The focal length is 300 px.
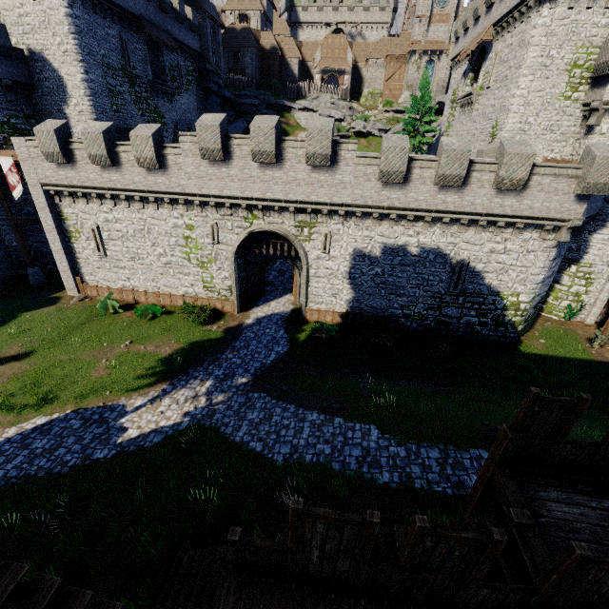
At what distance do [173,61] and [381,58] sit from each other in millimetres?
35176

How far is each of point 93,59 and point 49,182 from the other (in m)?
11.0

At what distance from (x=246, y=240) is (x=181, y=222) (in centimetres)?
468

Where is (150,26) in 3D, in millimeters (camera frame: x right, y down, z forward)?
(-13863, -25108, 27469)

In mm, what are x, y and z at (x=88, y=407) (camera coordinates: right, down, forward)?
(-10214, 4893, 14430)

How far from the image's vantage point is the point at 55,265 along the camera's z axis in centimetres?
2742

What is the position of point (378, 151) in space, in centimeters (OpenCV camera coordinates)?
(1050, -2176, 4338)

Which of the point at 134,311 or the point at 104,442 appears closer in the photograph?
the point at 104,442

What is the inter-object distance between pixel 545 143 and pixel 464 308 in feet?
43.8

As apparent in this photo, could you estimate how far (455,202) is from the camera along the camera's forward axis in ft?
55.2

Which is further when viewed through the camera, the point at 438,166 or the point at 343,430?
the point at 438,166

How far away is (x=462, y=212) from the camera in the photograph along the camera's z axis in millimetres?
17000

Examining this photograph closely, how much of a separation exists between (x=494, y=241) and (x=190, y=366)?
19090mm

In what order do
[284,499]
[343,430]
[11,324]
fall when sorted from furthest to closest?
1. [11,324]
2. [343,430]
3. [284,499]

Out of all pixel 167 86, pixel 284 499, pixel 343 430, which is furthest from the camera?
pixel 167 86

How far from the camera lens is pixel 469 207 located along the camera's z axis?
16844mm

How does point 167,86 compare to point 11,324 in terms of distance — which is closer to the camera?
point 11,324

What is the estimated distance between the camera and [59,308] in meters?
21.8

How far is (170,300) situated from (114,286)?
464cm

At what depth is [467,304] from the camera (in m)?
20.0

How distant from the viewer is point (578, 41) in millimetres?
18859

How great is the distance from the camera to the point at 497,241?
17.9m

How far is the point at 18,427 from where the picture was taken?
1332cm
